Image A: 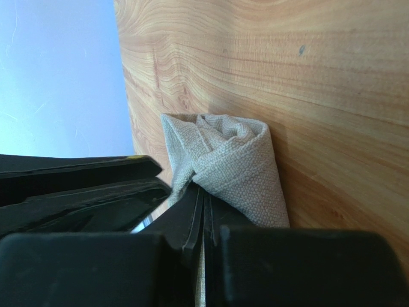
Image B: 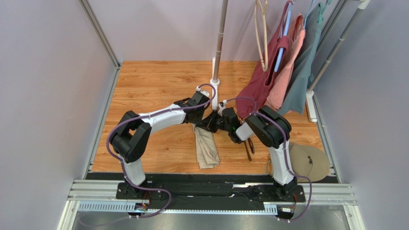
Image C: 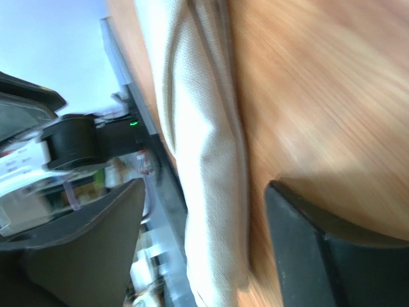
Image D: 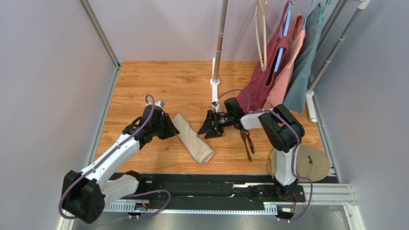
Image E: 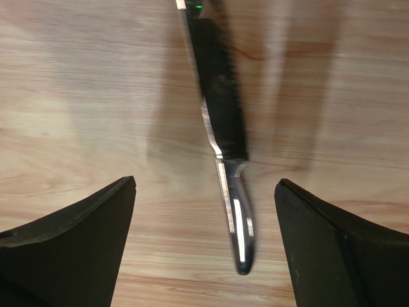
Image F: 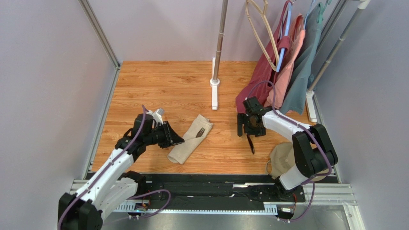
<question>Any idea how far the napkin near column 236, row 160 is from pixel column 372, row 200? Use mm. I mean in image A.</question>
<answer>43</answer>
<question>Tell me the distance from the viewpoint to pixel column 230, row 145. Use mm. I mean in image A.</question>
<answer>101</answer>
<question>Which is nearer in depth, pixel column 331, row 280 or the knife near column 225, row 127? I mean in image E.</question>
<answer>pixel column 331, row 280</answer>
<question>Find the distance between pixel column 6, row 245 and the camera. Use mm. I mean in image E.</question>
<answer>61</answer>
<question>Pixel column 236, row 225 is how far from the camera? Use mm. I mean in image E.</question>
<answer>181</answer>
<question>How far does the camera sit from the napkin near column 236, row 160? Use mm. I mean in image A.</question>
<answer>97</answer>
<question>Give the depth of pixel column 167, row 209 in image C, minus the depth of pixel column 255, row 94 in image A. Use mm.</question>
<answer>367</answer>
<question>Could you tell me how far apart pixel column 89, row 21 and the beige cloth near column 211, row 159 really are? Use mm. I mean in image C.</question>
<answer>610</answer>
